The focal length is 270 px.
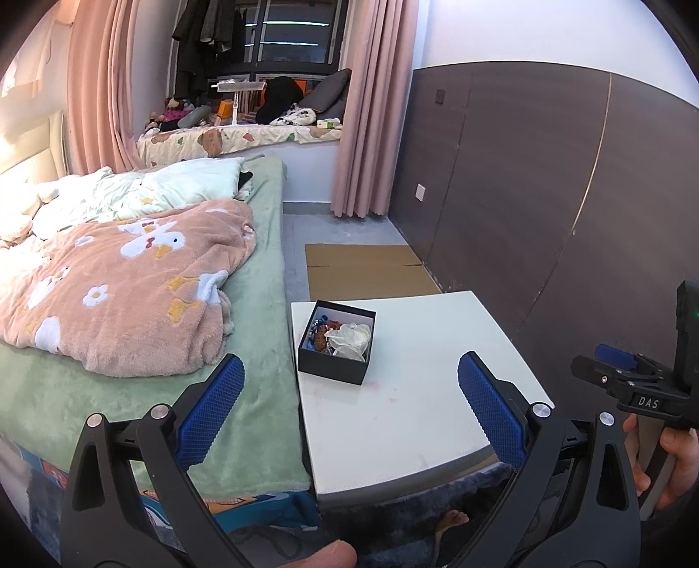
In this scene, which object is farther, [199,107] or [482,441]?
[199,107]

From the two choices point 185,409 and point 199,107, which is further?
point 199,107

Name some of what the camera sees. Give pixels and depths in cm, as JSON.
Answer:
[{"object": "green sheet", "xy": [257, 306], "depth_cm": 52.0}, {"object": "small black box", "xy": [333, 366], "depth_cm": 38.8}, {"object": "white table", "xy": [415, 419], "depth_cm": 36.1}, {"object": "pink blanket", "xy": [131, 284], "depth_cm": 38.9}, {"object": "dark wall panel", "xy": [546, 196], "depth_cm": 70.3}]

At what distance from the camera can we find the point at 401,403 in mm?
383

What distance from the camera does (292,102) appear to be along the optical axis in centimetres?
182.7

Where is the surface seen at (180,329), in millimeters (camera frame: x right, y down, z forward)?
(-267, 77, 359)

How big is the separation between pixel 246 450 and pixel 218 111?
79.44 inches

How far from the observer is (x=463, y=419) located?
36.1 cm

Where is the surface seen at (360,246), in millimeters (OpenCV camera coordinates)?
(68, -212, 1674)

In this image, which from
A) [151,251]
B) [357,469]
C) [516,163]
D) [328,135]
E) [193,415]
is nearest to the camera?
[193,415]

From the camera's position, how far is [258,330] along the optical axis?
0.47 meters

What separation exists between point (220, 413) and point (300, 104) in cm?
232.5

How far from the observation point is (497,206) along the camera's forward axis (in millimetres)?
949

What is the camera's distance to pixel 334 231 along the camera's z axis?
180.7cm

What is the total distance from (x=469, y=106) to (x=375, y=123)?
0.68m

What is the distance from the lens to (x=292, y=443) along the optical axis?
1.032 feet

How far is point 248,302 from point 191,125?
83.03 inches

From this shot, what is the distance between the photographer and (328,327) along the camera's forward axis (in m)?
0.45
